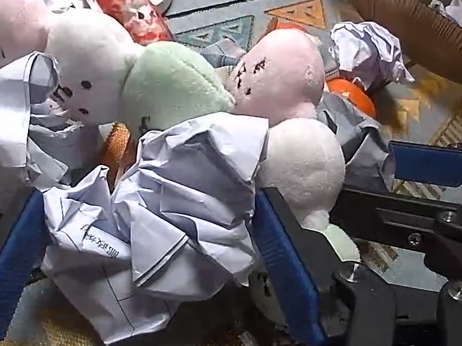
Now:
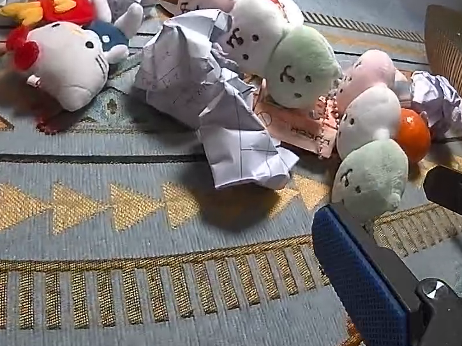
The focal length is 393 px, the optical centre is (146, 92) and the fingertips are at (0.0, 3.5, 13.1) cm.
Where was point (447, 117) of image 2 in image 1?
[385, 75]
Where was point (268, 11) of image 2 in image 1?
[96, 37]
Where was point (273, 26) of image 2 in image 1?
[109, 59]
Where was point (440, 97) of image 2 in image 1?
[374, 53]
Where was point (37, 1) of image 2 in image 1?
out of view
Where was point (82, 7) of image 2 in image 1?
out of view
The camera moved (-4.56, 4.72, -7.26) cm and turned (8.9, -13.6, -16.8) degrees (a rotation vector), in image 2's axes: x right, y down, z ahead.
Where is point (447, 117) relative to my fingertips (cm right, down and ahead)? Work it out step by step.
Match in image 1: (385, 75)
Lens distortion: large, but it mostly cancels out here
Without the rotation = (385, 75) rotated by (-8.9, 13.6, 16.8) degrees = (527, 241)
Disparity in y = 241 − 117 = 124 px
Pixels from centre = 241 − 92 = 149 px
Depth = (focal length × move down − pixels from centre × move ahead) / disparity = (393 × 4.72 − 149 × (-7.26)) / 124 = (1854.96 − (-1081.74)) / 124 = 2936.7 / 124 = 23.7 cm
Right of the camera ≈ 23.2 cm
Down from the camera ≈ 1.9 cm
Offset = (right, down, depth) − fingertips = (23.2, 1.9, 23.7) − (0.0, 3.5, 13.1) = (23.2, -1.6, 10.6) cm
Between the fingers? no
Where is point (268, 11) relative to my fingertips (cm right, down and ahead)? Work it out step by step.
Match in image 1: (96, 37)
Lens distortion: small
Without the rotation = (96, 37) rotated by (-8.9, 13.6, 16.8) degrees = (198, 99)
Disparity in y = 99 − 11 = 88 px
Pixels from centre = 99 − 92 = 7 px
Depth = (focal length × move down − pixels from centre × move ahead) / disparity = (393 × 4.72 − 7 × (-7.26)) / 88 = (1854.96 − (-50.82)) / 88 = 1905.78 / 88 = 21.7 cm
Right of the camera ≈ 7.1 cm
Down from the camera ≈ -4.7 cm
Offset = (right, down, depth) − fingertips = (7.1, -4.7, 21.7) − (0.0, 3.5, 13.1) = (7.1, -8.2, 8.6) cm
Between the fingers? no
